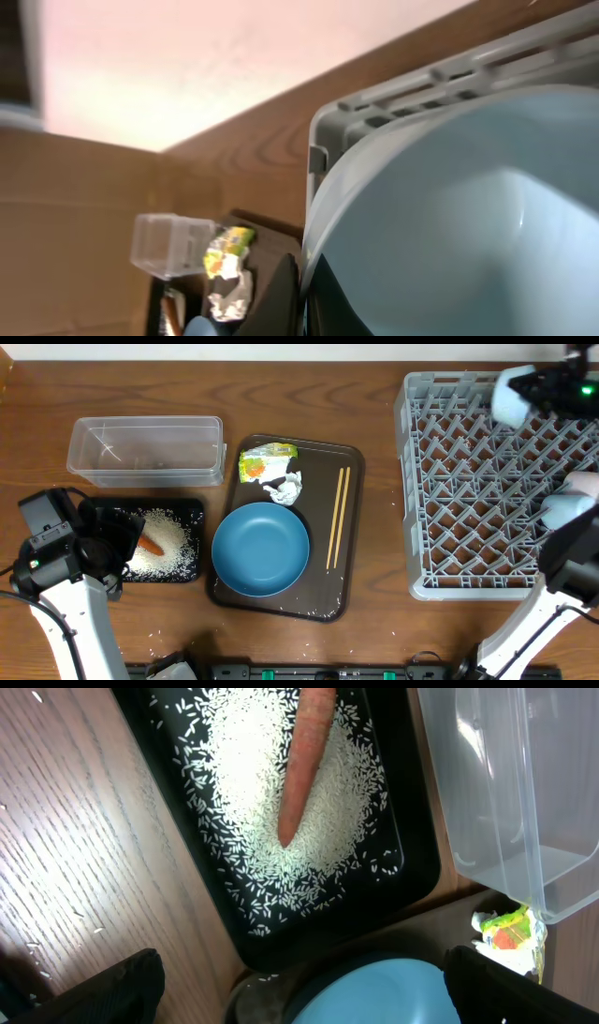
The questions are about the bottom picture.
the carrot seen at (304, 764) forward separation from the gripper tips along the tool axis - 16.5 centimetres
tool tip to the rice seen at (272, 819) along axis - 16.8 centimetres
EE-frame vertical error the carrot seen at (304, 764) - up: 3.4 centimetres
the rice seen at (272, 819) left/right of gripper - left
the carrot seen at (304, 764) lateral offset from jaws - right: 0.2 centimetres
